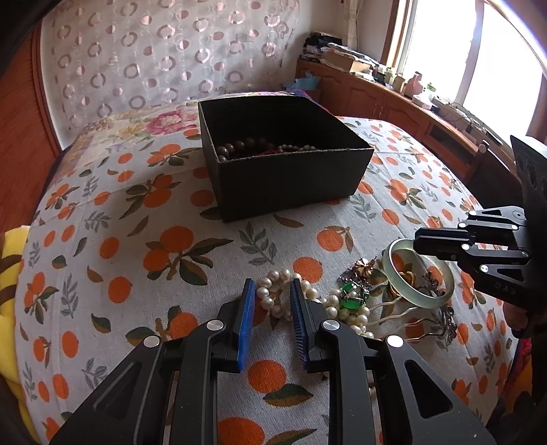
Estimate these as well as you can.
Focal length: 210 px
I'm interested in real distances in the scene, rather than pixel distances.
| distance between pixel (x=123, y=249) and pixel (x=180, y=311) | 7.3 centimetres |
| depth of pixel (x=408, y=294) | 11.9 centimetres |
| larger camera distance pixel (x=337, y=334) or pixel (x=117, y=146) | pixel (x=117, y=146) |
